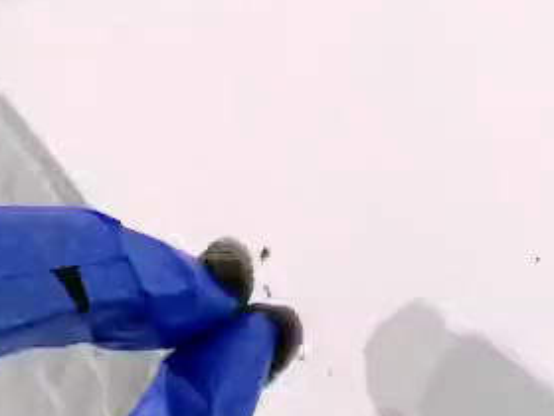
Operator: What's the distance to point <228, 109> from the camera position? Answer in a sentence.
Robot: Its depth is about 22.7 cm.
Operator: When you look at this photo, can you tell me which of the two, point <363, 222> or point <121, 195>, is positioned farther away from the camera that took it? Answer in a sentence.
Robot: Point <121, 195> is more distant.
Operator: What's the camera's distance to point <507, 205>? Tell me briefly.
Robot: About 13.9 cm.
